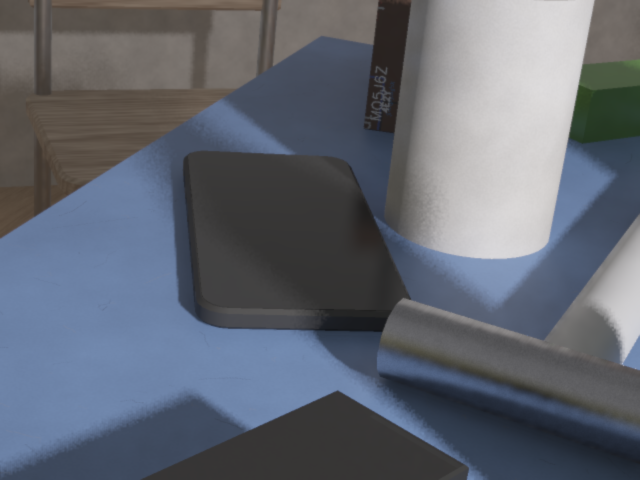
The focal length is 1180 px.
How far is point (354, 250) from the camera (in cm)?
45.4
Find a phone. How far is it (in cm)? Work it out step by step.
Location: (285, 244)
Edge pixels: (189, 239), (385, 243)
Apparent span = √((385 - 189)² + (243 - 239)²) = 196 px
Real span ≈ 7.7 cm
Depth = focal length · real span / apparent span = 1180 · 7.7 / 196 = 46.4 cm
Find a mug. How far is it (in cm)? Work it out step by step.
Location: (484, 123)
Edge pixels: (397, 111), (568, 133)
Apparent span = √((568 - 397)² + (133 - 111)²) = 172 px
Real span ≈ 7.0 cm
Depth = focal length · real span / apparent span = 1180 · 7.0 / 172 = 48.0 cm
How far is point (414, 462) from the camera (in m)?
0.271
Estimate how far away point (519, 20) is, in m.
0.441
